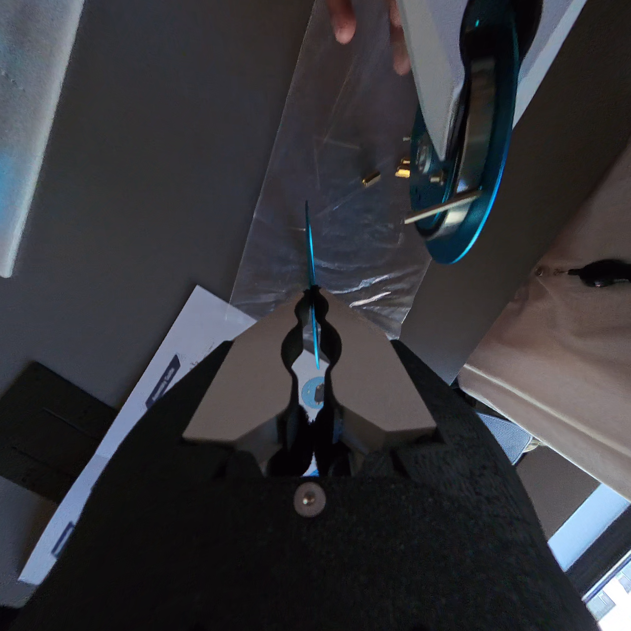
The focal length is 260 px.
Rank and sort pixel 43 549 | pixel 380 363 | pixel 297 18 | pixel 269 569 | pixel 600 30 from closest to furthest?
pixel 269 569 → pixel 380 363 → pixel 297 18 → pixel 600 30 → pixel 43 549

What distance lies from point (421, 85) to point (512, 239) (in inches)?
8.98

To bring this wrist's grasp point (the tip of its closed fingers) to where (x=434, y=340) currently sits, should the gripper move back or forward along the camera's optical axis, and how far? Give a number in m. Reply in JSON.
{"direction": "forward", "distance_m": 0.139}

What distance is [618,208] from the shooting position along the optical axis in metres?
0.244

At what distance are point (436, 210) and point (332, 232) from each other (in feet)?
0.442

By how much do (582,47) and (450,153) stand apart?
0.258 meters

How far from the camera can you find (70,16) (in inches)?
7.20

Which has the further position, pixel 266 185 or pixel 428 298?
pixel 428 298

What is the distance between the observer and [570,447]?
28.7cm

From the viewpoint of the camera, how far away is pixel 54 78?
19.0 cm

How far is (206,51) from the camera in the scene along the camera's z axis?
200 millimetres

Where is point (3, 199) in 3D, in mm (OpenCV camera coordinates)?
(-242, -90, 205)

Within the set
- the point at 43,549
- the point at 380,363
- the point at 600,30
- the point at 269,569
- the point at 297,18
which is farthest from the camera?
the point at 43,549

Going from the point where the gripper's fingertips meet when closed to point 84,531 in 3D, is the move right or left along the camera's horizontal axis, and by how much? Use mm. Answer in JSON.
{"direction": "left", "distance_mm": 42}

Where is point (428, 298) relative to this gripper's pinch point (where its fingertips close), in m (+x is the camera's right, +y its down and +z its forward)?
(0.118, -0.003, 0.124)

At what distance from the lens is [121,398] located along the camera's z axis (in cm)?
26.6

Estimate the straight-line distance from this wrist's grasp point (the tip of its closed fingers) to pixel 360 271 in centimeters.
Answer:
12.0

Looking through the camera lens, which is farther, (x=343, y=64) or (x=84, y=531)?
(x=343, y=64)

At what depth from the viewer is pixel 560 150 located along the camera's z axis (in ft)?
0.823

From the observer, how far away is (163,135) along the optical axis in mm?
211

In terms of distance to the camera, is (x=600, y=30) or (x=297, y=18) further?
(x=600, y=30)

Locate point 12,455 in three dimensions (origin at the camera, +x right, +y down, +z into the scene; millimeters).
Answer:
(-305, 141, 266)

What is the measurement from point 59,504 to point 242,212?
343mm

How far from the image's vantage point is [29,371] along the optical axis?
24.7 centimetres

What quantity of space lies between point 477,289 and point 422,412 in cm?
26.0

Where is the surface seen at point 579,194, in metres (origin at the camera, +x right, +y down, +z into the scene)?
(0.265, -0.121, 0.265)

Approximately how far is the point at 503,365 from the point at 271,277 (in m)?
0.324
